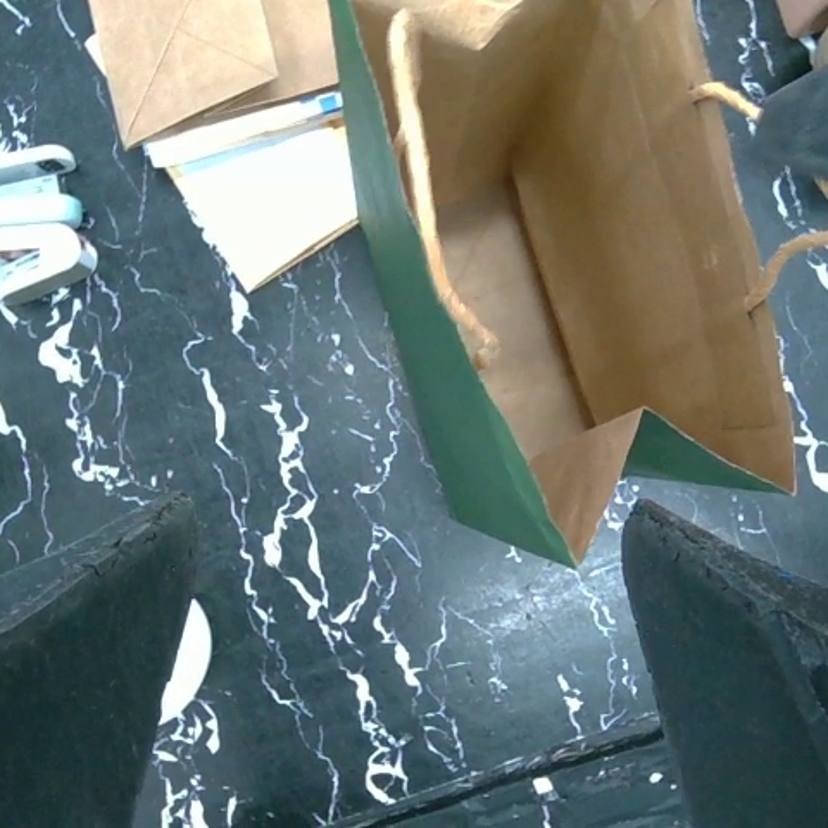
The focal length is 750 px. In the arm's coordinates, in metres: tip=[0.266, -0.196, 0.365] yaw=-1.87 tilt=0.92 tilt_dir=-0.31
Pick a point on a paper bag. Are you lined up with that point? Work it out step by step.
Paper bag: pixel (568, 268)
Spot straight below the gripper: (410, 472)
Offset right in the image ≈ 0.090 m
Offset up in the image ≈ 0.118 m
Image right, in the arm's axes = (cos(yaw), sin(yaw)) = (cos(-1.87), sin(-1.87)) = (-0.295, -0.956)
Image up, in the arm's axes = (-sin(yaw), cos(yaw)) = (0.956, -0.295)
Move = offset right · image right + offset up · image up = 0.090 · (-0.295, -0.956) + 0.118 · (0.956, -0.295) = (0.086, -0.121) m
Goal = tip + move = (0.266, -0.196) + (0.086, -0.121) = (0.352, -0.317) m
Distance to move = √(0.086² + (-0.121)²) = 0.148 m
Lined up (within 0.02 m)? 0.148 ≥ 0.02, so no
